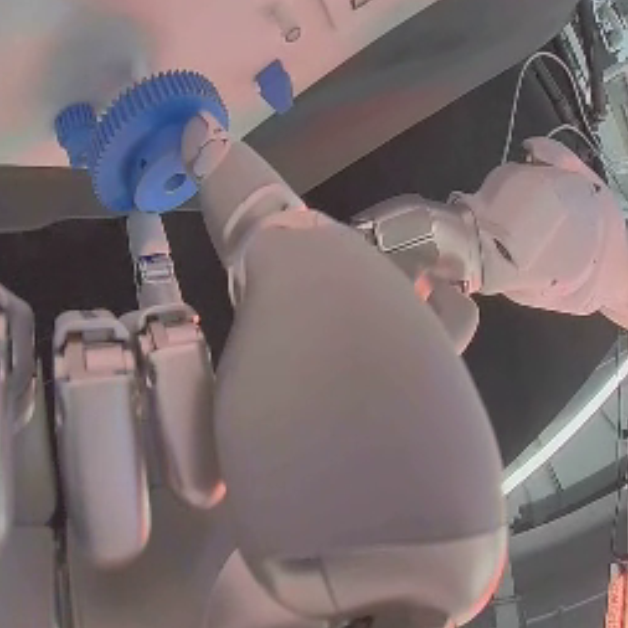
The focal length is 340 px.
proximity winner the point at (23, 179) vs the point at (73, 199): The point at (23, 179)
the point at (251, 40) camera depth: 15.9 centimeters
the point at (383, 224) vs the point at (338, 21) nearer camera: The point at (338, 21)
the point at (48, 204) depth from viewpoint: 16.9 centimeters
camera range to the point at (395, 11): 19.3 centimeters
